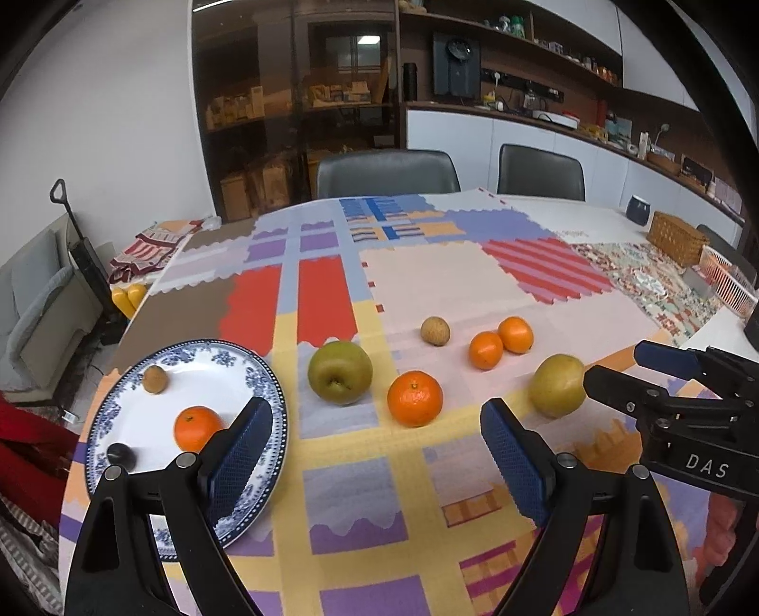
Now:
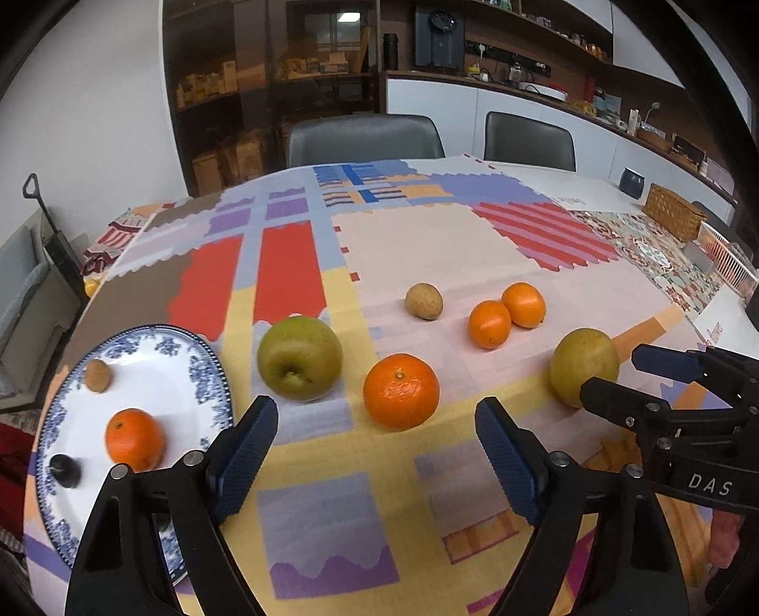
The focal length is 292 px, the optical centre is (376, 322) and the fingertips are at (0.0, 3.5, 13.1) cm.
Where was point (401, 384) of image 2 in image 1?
[415, 392]
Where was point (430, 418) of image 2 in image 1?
[435, 418]
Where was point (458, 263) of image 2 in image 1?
[465, 297]
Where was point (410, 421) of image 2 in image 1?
[421, 420]
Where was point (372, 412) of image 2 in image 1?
[393, 412]
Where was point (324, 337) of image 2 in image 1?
[361, 356]
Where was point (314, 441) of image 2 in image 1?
[349, 434]
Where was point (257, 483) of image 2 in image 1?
[303, 464]
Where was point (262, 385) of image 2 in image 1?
[310, 391]
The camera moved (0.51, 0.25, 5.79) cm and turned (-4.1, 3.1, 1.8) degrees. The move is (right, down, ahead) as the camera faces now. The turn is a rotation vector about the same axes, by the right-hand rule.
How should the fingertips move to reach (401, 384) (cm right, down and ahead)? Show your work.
Match in image 1: (415, 392)
Lens distortion: small
With the camera's turn undone = (415, 392) rotated by (4.1, -3.1, -1.8) degrees = (400, 369)
Parallax in y = 369 - 384 = -15 px
Pixels from centre = 369 - 322 = 47 px
Depth = (focal length · move down - pixels from centre · move ahead) / parallax = (292 · 0.25 - 47 · 5.79) / (-15) = (73 - 272.13) / (-15) = -199.13 / (-15) = 13.3 cm
Right of the camera = (x - centre x) · depth / focal length = (401 - 376) · 13.3 / 292 = 1.1 cm
Down from the camera = (y - centre y) · depth / focal length = (384 - 322) · 13.3 / 292 = 2.8 cm
From the fingertips = (right, down, depth) - fingertips = (1.1, 2.8, 13.3) - (0.0, 3.5, 13.1) = (1.1, -0.7, 0.2) cm
Would the fingertips close on that exact spot? yes
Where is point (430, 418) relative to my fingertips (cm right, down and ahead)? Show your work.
Match in image 1: (435, 418)
Lens distortion: too large to triangulate
Estimated depth ≈ 15.9 cm
Right of the camera ≈ 3.1 cm
Down from the camera ≈ 5.5 cm
From the fingertips = (right, down, depth) - fingertips = (3.1, 5.5, 15.9) - (0.0, 3.5, 13.1) = (3.1, 2.0, 2.8) cm
Would the fingertips close on that exact spot? no
